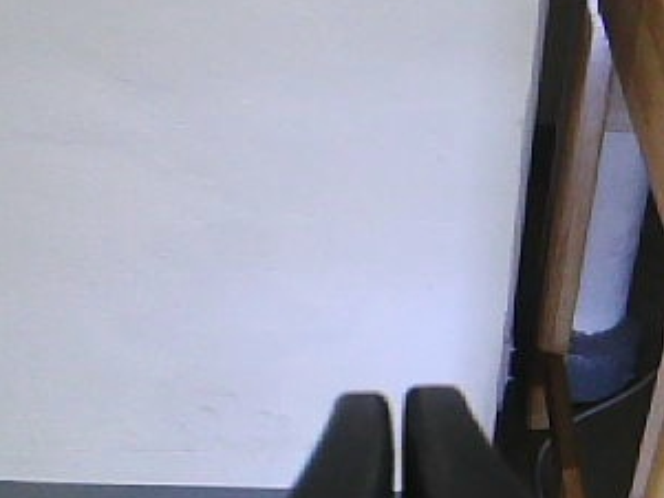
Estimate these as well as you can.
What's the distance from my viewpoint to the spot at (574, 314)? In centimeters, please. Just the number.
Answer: 128.1
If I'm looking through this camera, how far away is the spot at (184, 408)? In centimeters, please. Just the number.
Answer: 108.2
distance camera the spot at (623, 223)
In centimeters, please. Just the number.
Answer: 125.4
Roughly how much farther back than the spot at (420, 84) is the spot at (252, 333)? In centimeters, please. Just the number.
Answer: 18.0
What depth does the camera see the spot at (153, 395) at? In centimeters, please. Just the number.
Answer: 107.2
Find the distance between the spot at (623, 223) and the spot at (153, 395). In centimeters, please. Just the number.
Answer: 56.7
